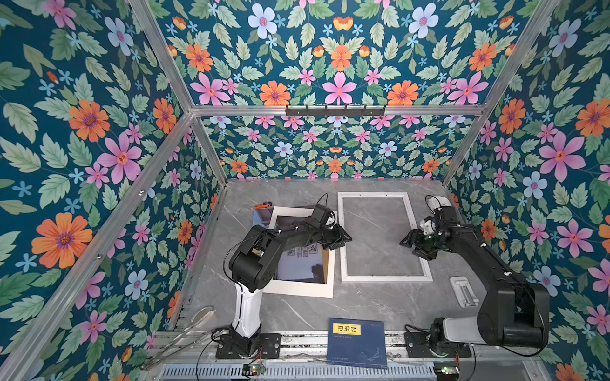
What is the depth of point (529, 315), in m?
0.422
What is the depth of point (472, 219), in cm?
106.4
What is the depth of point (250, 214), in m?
1.086
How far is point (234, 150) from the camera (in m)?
1.117
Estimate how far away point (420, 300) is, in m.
0.845
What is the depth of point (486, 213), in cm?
96.5
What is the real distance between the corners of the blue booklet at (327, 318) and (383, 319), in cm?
19.3
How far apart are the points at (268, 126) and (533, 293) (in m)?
0.990
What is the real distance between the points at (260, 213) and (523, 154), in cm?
104.5
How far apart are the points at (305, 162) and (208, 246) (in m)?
0.593
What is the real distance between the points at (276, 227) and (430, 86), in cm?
84.1
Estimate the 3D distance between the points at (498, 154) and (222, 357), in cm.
121.2
